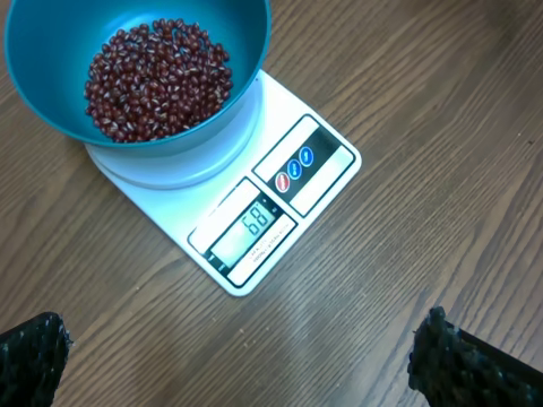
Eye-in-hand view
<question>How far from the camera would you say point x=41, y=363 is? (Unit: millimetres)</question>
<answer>approx. 80 mm</answer>
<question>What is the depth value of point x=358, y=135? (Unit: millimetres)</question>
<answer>approx. 321 mm</answer>
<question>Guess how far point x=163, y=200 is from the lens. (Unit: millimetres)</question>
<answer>approx. 275 mm</answer>
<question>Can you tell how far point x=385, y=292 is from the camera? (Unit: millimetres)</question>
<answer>approx. 289 mm</answer>
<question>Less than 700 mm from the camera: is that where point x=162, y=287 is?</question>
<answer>yes</answer>
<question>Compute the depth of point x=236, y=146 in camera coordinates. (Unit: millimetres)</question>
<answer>approx. 276 mm</answer>
